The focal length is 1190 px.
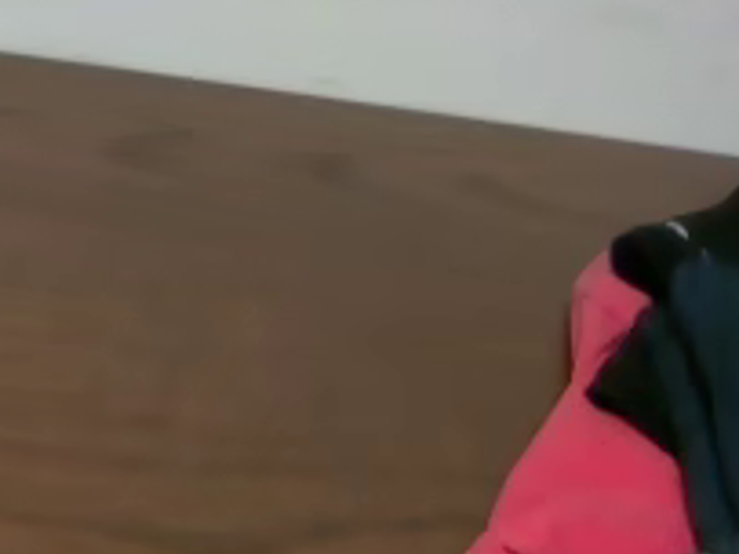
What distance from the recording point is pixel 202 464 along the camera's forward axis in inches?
14.42

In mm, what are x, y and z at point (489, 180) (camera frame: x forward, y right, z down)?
(583, 52, -46)

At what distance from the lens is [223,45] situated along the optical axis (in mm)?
585

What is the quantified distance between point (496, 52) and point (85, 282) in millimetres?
265

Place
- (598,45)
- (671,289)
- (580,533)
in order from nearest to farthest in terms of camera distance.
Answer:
(580,533) < (671,289) < (598,45)

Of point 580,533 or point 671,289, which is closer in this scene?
point 580,533

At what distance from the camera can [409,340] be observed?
45.3cm

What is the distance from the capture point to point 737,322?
445 mm

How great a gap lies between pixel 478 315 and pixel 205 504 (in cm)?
16.3

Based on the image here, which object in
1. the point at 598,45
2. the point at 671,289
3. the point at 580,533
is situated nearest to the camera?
the point at 580,533

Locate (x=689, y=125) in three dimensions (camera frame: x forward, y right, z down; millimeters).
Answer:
(643, 153, -76)

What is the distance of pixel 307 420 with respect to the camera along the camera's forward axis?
398 mm

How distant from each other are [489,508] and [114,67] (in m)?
0.312

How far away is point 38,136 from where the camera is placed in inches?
20.23

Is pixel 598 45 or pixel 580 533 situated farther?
pixel 598 45

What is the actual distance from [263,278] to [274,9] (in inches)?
6.82

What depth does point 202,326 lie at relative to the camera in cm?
42.8

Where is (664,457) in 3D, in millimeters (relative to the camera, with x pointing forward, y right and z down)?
(406, 88, 56)

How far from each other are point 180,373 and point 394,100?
10.10 inches

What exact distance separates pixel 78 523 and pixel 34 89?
11.34 inches

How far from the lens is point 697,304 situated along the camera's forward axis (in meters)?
0.451

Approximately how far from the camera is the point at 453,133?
618mm
